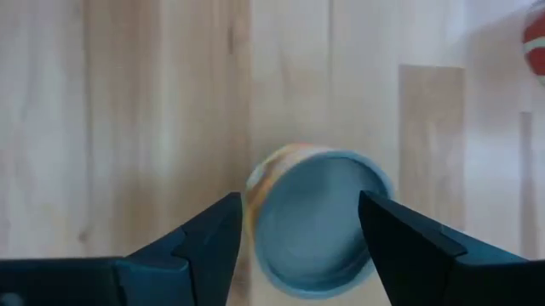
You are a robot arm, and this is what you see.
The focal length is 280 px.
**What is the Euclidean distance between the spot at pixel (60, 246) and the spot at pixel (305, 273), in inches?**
4.4 inches

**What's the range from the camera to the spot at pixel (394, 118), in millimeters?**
157 millimeters

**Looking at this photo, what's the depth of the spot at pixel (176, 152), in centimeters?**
13.5 centimeters

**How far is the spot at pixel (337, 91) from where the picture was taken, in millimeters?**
150 millimeters

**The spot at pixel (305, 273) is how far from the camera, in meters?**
0.117 meters

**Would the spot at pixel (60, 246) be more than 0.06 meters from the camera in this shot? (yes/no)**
Yes

